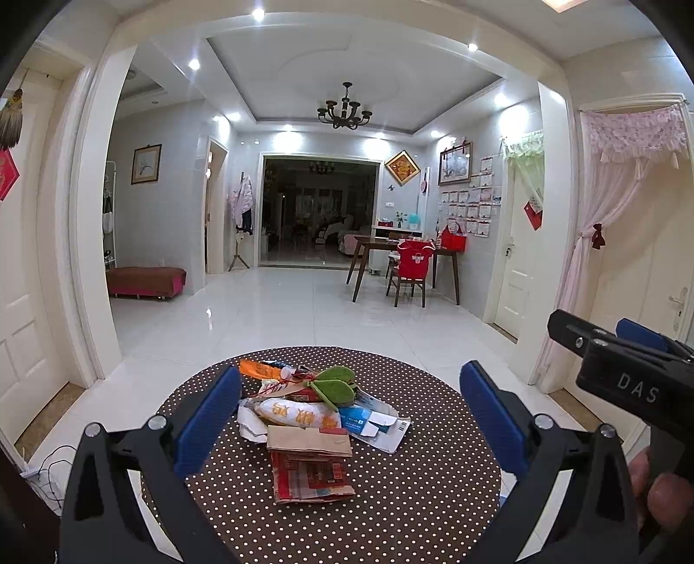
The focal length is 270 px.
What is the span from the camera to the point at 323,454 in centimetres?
27.5

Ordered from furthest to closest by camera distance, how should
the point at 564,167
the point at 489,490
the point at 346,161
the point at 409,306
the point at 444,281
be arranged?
1. the point at 346,161
2. the point at 444,281
3. the point at 409,306
4. the point at 564,167
5. the point at 489,490

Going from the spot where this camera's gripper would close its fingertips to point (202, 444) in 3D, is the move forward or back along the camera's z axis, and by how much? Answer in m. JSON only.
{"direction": "back", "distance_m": 0.060}

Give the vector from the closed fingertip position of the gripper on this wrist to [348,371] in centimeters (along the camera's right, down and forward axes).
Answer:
(0.0, 9.3, 27.6)

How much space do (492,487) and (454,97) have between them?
11.897 feet

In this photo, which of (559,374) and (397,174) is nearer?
(559,374)

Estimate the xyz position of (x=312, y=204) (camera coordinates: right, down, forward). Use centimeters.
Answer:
(-73.7, -176.1, 529.0)

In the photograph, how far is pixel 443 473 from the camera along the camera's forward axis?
0.294m

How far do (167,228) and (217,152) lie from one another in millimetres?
1542

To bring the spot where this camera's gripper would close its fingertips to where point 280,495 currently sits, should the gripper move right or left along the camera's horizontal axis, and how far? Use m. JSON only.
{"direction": "left", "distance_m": 0.081}

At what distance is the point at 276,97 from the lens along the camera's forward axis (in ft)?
9.496

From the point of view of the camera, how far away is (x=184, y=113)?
2364mm

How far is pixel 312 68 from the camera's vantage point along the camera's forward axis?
7.092ft

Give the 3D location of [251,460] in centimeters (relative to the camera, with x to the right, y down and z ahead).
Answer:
(-13.5, 23.6, 30.0)

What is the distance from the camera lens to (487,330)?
8.528 feet

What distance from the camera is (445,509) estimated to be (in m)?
0.234

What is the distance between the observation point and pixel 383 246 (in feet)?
10.462

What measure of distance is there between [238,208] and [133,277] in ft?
7.046

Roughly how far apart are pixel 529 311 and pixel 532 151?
156.1cm

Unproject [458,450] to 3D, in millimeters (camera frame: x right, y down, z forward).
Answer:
(170, 249, 335)

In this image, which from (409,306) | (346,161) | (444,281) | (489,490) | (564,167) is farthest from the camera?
(346,161)

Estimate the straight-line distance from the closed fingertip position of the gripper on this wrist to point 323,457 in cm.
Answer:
22.3

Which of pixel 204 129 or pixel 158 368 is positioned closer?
pixel 158 368

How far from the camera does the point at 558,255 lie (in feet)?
4.530

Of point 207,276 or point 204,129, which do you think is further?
point 207,276

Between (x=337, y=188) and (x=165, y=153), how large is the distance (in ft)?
11.476

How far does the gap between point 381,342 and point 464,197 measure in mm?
2363
